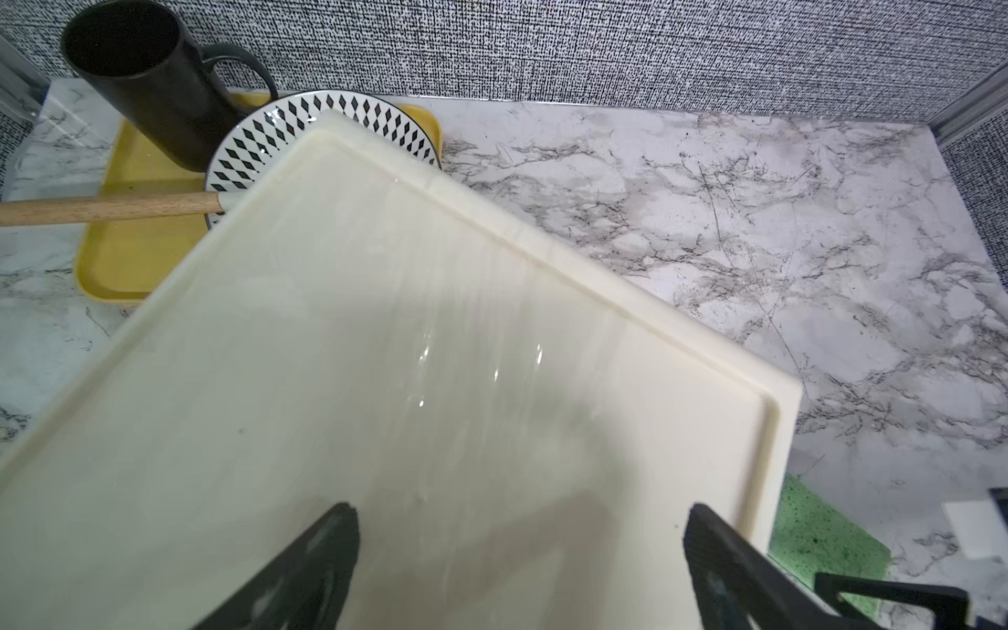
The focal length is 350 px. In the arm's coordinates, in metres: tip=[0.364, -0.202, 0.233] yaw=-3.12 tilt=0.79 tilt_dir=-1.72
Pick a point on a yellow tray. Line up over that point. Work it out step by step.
Yellow tray: pixel (131, 252)
Where the gripper would land: (513, 517)
Offset right in the image ≈ -0.304 m
Offset up in the image ≈ 0.168 m
Image right, in the arm's axes = (cos(yaw), sin(yaw)) = (cos(-3.12), sin(-3.12)) = (-1.000, -0.022)
Image up, in the arm's axes = (-sin(yaw), cos(yaw)) = (0.022, -1.000)
Move = offset right * image right + offset up * image up = -0.304 * (-1.000, -0.022) + 0.168 * (0.022, -1.000) = (0.308, -0.161) m
Target = tip + move = (0.364, -0.202) + (0.308, -0.161) = (0.672, -0.363) m
Length of the move = sqrt(0.308^2 + (-0.161)^2) = 0.348 m
Lined up before the move (within 0.02 m)? 0.348 >= 0.02, so no
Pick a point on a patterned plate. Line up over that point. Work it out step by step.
Patterned plate: pixel (274, 125)
Where the gripper would land: (513, 517)
Offset right in the image ≈ -0.196 m
Offset up in the image ≈ 0.284 m
Image right, in the arm's axes = (cos(yaw), sin(yaw)) = (cos(-3.12), sin(-3.12)) = (-1.000, -0.022)
Image up, in the arm's axes = (-sin(yaw), cos(yaw)) = (0.022, -1.000)
Move = offset right * image right + offset up * image up = -0.196 * (-1.000, -0.022) + 0.284 * (0.022, -1.000) = (0.202, -0.280) m
Target = tip + move = (0.364, -0.202) + (0.202, -0.280) = (0.566, -0.482) m
Length of the move = sqrt(0.202^2 + (-0.280)^2) = 0.345 m
Lined up before the move (within 0.02 m)? 0.345 >= 0.02, so no
